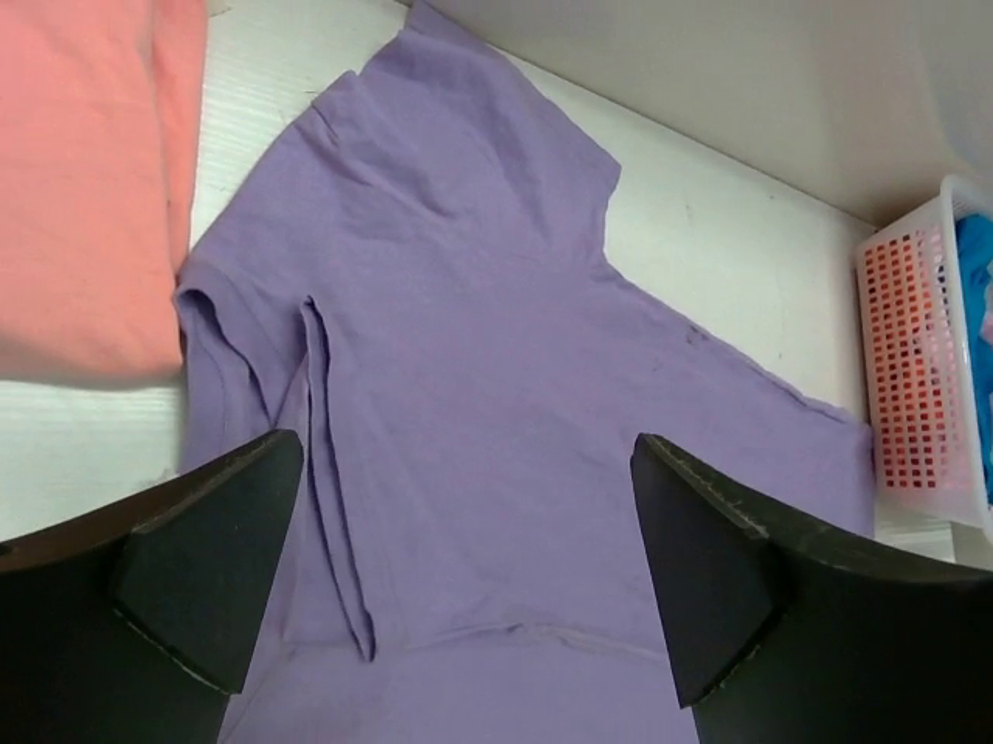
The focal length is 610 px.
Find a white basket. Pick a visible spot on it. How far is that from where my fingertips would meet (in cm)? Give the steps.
Where the fingertips would meet: pixel (462, 446), depth ≈ 14.9 cm
White basket: pixel (922, 399), depth ≈ 57.2 cm
Ahead = object depth - fingertip depth = 57.2 - 14.9 = 42.3 cm
Right of the fingertips ≈ 42.1 cm
Down from the fingertips ≈ 0.3 cm
Total distance = sqrt(ahead^2 + right^2 + down^2) = sqrt(42.3^2 + 42.1^2 + 0.3^2) = 59.7 cm
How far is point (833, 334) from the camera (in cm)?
60.9
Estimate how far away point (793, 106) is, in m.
0.480
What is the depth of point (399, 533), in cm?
33.1
